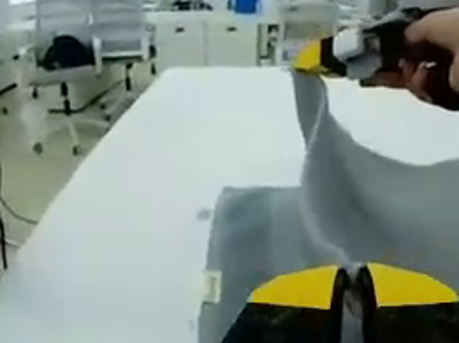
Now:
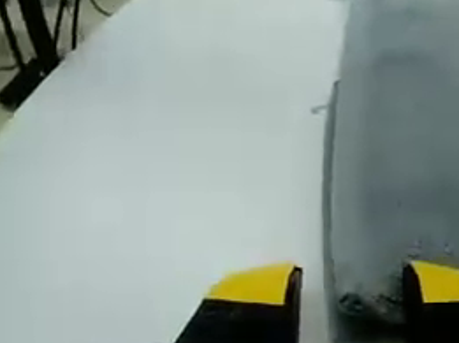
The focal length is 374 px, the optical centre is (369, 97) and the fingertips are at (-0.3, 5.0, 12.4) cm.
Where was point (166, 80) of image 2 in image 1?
[85, 307]
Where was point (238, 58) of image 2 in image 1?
[133, 285]
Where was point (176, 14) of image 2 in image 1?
[78, 243]
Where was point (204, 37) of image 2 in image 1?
[106, 267]
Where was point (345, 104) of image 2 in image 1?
[209, 316]
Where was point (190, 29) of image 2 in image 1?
[94, 259]
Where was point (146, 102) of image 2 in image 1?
[75, 326]
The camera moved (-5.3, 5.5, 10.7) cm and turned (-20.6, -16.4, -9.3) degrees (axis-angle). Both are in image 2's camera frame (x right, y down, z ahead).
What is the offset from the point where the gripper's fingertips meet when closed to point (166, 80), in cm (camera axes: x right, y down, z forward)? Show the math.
Same point in image 1: (85, 307)
Lens distortion: too large to triangulate
Depth: about 21.4 cm
Right of the camera: about -13.0 cm
Down from the camera: about -1.1 cm
From the fingertips = (right, down, depth) - fingertips = (-13.0, -1.1, 21.4) - (-0.3, 5.0, 12.4) = (-12.7, -6.1, 9.0) cm
Would closing now pinch that exact spot? no
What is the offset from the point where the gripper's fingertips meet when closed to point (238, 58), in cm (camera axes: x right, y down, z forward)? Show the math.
Same point in image 1: (133, 285)
Lens distortion: too large to triangulate
Depth: about 23.8 cm
Right of the camera: about -8.7 cm
Down from the camera: about -2.6 cm
From the fingertips = (right, down, depth) - fingertips = (-8.7, -2.6, 23.8) - (-0.3, 5.0, 12.4) = (-8.4, -7.6, 11.4) cm
Would closing now pinch that exact spot? no
